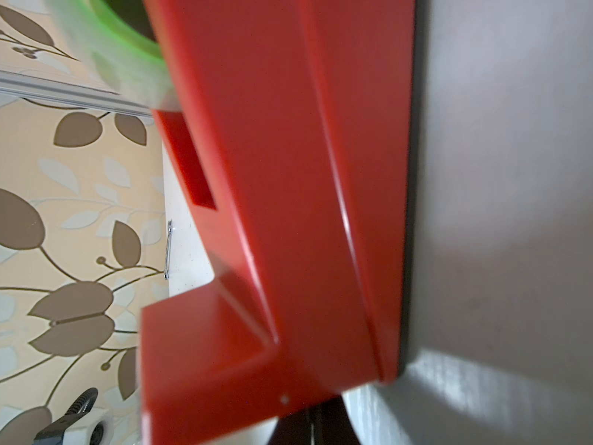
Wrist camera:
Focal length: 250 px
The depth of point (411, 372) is 3.0 inches.
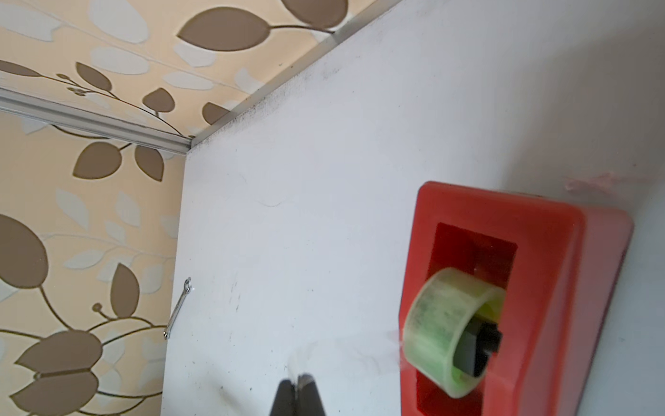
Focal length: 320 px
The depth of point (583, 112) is 7.0 inches.
